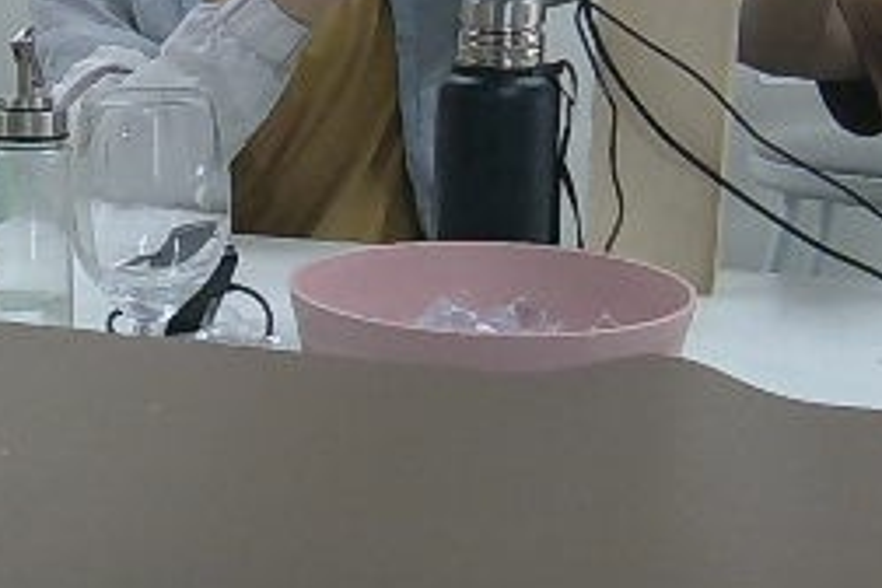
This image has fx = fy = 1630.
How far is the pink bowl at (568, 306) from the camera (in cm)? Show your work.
Real size: about 19.6 cm
Edge pixels: (295, 306), (694, 306)
Size in the image = 694 - 295 = 399 px
Distance from the camera = focal length * real size / size in the image = 1630 * 19.6 / 399 = 80.1 cm
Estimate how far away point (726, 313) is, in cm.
114.0
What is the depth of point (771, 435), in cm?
55.8
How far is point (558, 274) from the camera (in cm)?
87.6
